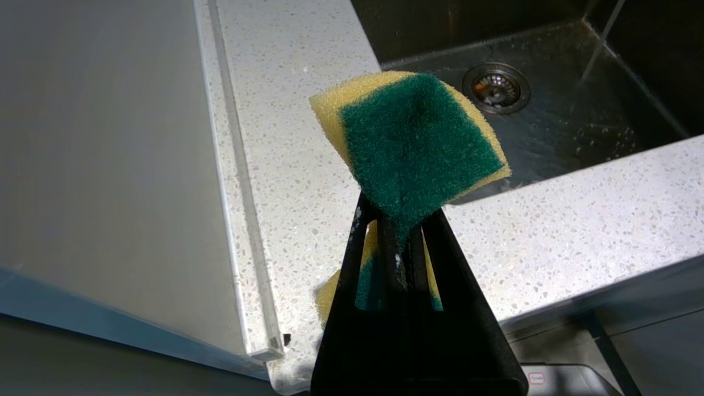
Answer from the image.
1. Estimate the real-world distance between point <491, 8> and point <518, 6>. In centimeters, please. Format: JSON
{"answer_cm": 5.3}
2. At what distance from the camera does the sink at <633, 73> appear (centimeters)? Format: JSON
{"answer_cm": 68.5}
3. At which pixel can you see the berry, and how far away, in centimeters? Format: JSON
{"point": null, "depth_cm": null}
